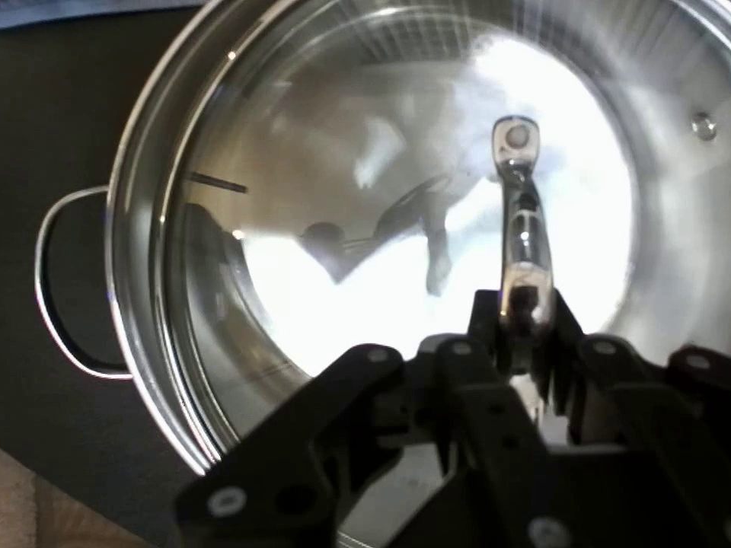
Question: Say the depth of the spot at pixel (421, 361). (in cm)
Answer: 12.2

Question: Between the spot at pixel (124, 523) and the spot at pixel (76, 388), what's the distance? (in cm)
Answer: 8.9

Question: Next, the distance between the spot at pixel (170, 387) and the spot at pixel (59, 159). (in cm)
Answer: 16.4

